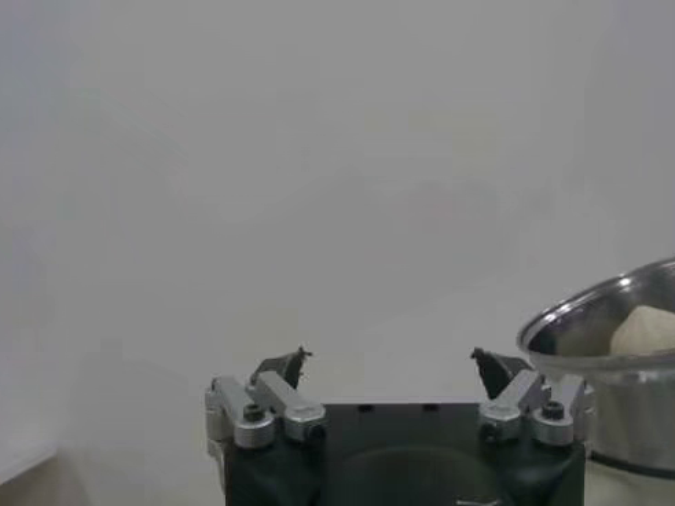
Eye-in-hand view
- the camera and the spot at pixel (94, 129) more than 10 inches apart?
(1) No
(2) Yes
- 2
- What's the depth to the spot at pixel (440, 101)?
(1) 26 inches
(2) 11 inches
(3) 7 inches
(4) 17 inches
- 1
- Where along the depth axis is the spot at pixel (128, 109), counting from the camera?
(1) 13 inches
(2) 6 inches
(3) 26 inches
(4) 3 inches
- 3
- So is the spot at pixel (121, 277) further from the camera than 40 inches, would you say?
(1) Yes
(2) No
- 2
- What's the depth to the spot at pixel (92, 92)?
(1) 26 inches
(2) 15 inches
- 1
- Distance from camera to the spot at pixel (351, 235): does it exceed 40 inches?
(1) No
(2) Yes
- 1
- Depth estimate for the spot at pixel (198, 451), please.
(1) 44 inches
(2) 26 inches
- 2
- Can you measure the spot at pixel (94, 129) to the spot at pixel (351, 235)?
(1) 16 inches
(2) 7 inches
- 1
